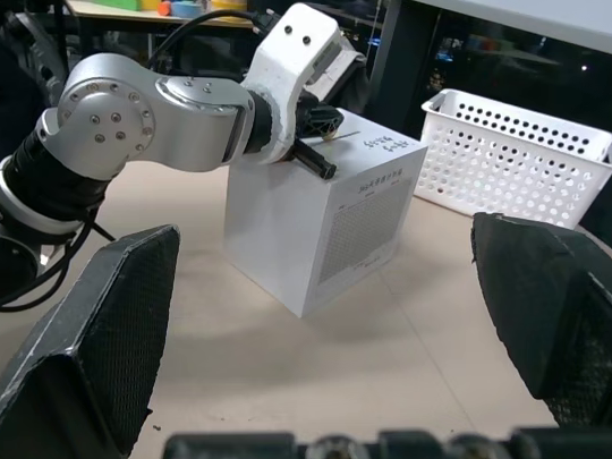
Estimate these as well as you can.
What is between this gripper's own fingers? Nothing is gripped; the fingers are open.
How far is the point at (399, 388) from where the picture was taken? Roughly 14.5 inches
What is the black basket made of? The basket is white, and looks like plastic.
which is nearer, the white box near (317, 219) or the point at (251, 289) The white box near (317, 219)
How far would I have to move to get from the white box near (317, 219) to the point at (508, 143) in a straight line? Roughly 12.6 inches
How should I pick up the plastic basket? Grip it by its rim and lift it evenly so that nothing inside spills.
